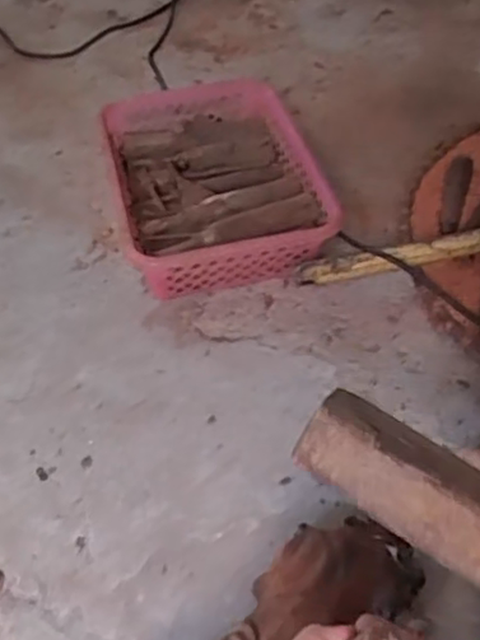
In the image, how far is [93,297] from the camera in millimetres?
777

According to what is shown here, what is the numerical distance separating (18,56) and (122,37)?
162 millimetres

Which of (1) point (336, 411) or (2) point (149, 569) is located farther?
(2) point (149, 569)

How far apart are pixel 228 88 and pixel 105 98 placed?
0.186 meters

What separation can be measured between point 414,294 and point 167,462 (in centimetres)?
31.9

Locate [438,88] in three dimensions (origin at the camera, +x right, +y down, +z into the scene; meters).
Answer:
(0.273, -0.321, 1.011)

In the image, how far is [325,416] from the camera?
1.065 feet

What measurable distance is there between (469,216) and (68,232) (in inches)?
18.10

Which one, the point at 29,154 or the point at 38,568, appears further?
the point at 29,154

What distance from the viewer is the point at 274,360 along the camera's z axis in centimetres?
72.2

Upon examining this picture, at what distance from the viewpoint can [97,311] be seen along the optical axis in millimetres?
758

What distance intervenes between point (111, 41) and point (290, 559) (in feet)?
2.779

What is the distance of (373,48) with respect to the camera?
1.058m

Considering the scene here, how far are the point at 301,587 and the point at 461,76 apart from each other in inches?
30.99

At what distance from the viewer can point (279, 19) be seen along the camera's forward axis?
3.622 ft

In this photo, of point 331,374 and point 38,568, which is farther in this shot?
point 331,374

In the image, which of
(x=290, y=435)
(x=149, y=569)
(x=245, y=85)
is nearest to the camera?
(x=149, y=569)

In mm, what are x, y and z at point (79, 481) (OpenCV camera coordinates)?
(-142, 143, 627)

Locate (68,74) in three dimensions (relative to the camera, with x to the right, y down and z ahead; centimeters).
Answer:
(-25.5, -36.4, 104.1)

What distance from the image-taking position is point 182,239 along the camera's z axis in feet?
2.501

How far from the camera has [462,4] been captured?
1110 millimetres

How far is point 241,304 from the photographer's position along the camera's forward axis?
0.773 meters

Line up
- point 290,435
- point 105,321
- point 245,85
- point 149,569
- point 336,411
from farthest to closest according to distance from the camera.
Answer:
point 245,85
point 105,321
point 290,435
point 149,569
point 336,411
